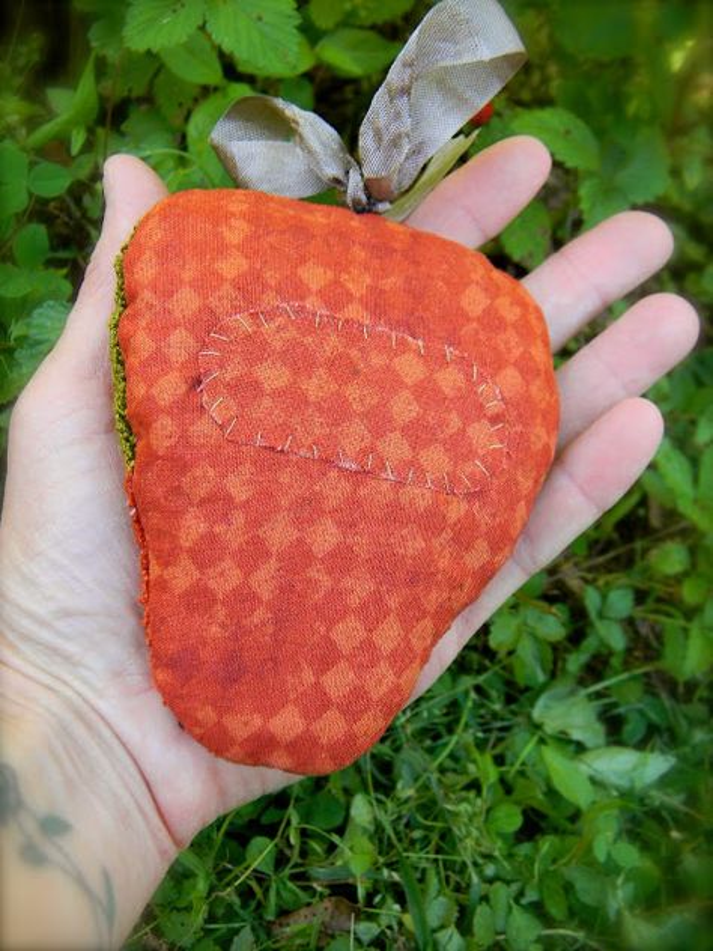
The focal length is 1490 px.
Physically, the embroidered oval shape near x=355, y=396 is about 64 millimetres in length.
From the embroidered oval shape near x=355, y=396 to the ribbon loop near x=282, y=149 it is 62 millimetres.
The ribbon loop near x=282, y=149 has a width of 19 millimetres.
